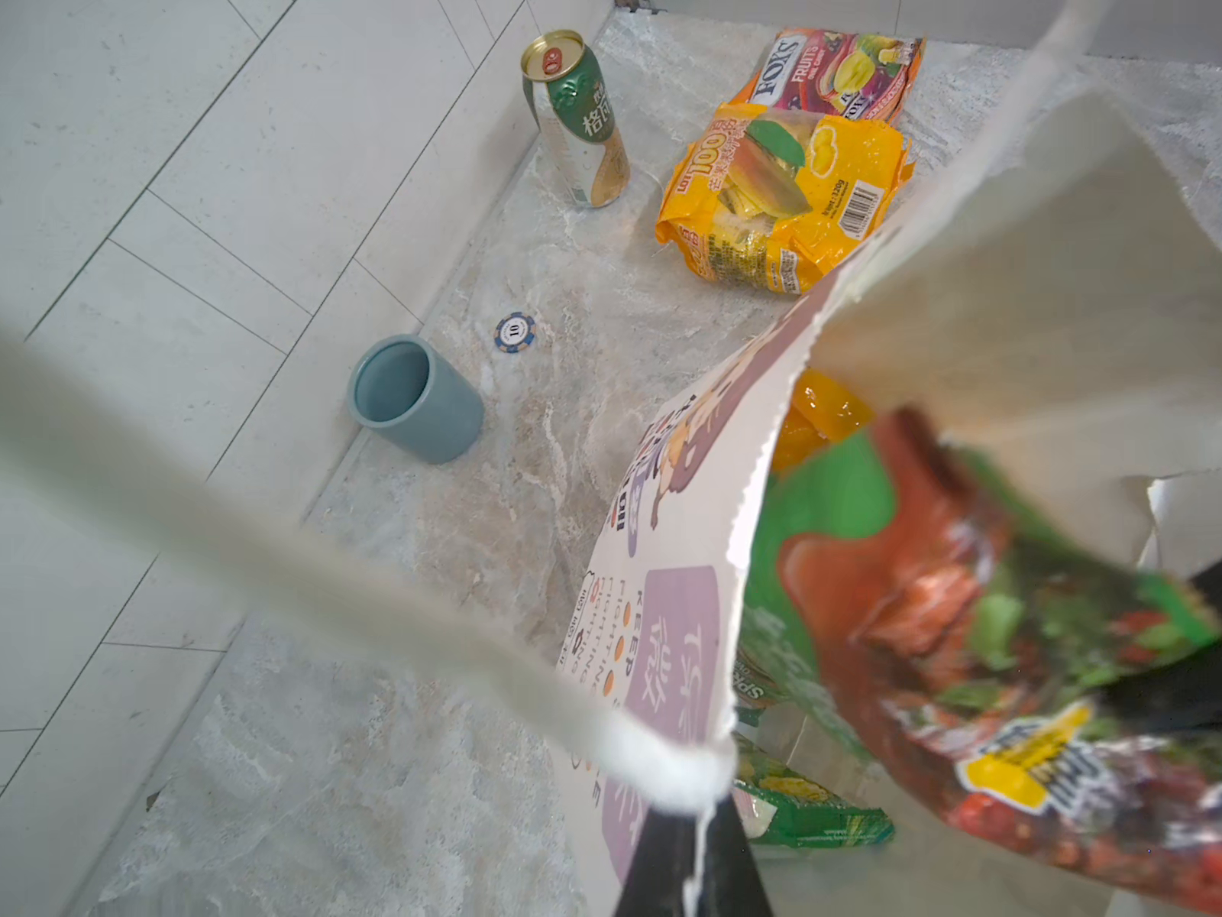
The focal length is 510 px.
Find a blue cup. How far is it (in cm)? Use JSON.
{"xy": [400, 387], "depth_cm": 43.4}
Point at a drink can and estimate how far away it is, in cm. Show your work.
Location: (573, 119)
Endpoints: (540, 130), (611, 107)
Size in the image = √((611 - 540)² + (130 - 107)²) = 75 px
Physical size ≈ 6.4 cm
Depth = focal length × physical size / size in the image = 510 × 6.4 / 75 = 43.5 cm
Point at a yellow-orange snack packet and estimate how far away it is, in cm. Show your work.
Location: (782, 189)
Endpoints: (768, 288), (799, 111)
Size in the image = √((799 - 768)² + (288 - 111)²) = 180 px
Physical size ≈ 14.5 cm
Depth = focal length × physical size / size in the image = 510 × 14.5 / 180 = 41.1 cm
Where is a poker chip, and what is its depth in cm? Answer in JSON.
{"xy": [518, 326], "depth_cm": 48.2}
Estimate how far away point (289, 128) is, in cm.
39.4
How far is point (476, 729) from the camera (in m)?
0.37
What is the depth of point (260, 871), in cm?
36.8
